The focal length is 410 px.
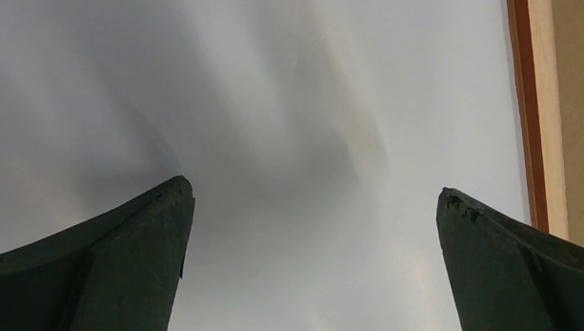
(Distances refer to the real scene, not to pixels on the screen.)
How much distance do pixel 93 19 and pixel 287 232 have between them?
0.358ft

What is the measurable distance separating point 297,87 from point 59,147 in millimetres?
87

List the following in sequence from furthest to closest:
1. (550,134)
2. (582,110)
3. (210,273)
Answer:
(582,110) → (550,134) → (210,273)

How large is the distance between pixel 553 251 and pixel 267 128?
110mm

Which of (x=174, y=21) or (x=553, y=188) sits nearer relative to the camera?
(x=174, y=21)

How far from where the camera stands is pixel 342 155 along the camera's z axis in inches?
7.09

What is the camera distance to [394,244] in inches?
7.99

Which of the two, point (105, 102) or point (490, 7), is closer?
point (105, 102)

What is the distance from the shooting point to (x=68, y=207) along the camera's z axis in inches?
5.98

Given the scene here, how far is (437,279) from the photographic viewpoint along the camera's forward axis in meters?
0.218

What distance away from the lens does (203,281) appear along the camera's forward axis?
176mm

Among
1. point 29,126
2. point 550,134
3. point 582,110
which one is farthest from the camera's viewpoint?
point 582,110

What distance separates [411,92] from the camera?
0.597 ft

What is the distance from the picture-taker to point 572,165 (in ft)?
0.745

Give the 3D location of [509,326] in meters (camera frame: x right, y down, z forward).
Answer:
(0.049, 0.037, 0.091)

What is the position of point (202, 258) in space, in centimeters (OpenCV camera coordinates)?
(-3.6, 3.7, 17.3)

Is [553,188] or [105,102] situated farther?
[553,188]

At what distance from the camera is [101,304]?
91 mm

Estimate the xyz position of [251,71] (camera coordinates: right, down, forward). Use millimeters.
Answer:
(-15, -36, 158)

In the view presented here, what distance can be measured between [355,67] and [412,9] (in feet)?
0.118

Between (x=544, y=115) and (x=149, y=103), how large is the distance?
0.182 metres

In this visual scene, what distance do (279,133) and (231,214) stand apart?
39mm

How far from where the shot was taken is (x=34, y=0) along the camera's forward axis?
0.131 m
